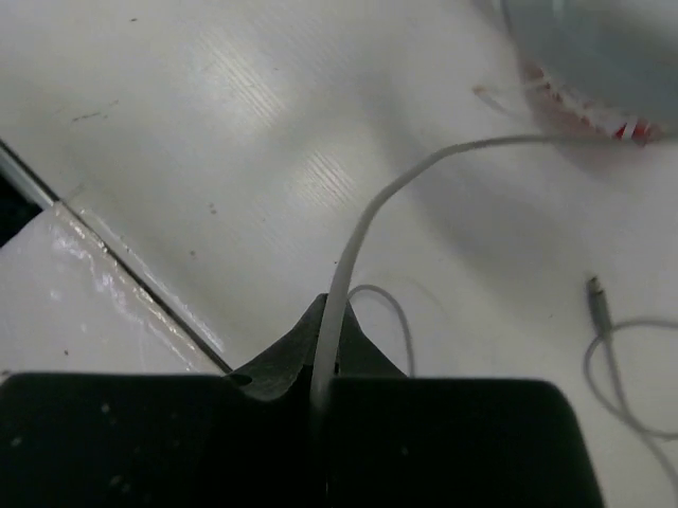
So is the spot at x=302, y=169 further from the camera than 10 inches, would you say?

Yes

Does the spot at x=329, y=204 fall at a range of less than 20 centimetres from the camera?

No

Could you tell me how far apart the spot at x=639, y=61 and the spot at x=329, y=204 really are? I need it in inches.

~9.4 inches

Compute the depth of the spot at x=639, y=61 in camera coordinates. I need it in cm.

Somewhere near 27.4 centimetres.

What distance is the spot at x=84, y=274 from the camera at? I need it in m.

Maybe 0.337 metres.

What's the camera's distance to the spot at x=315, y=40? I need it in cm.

Close to 34.2 centimetres.

